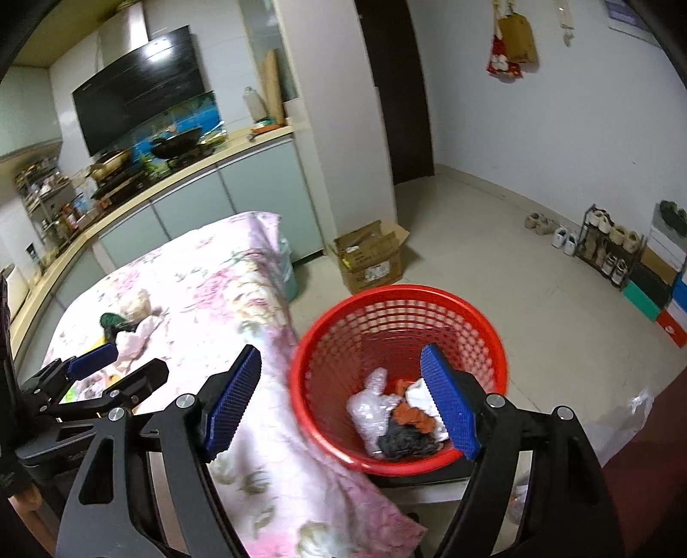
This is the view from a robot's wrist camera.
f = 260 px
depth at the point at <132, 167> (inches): 39.1
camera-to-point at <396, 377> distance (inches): 14.4
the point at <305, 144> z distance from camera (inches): 39.7
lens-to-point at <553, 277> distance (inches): 40.8
